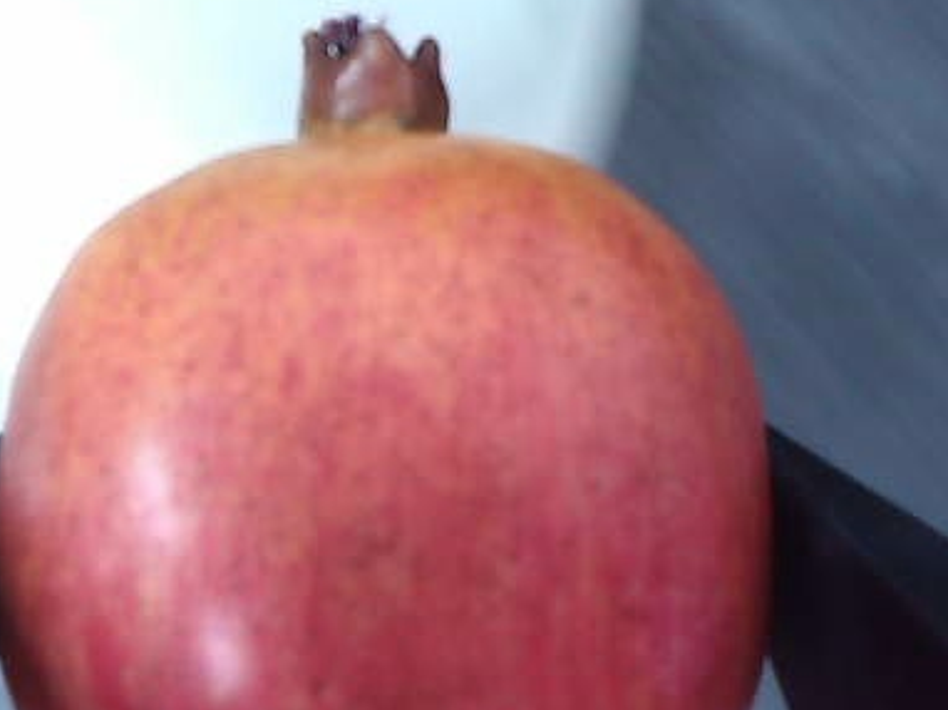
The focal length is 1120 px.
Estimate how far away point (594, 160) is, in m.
0.204
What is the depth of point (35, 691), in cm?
8.9
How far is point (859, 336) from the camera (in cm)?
20.0
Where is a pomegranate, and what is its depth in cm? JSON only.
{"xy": [383, 502], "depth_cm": 8.1}
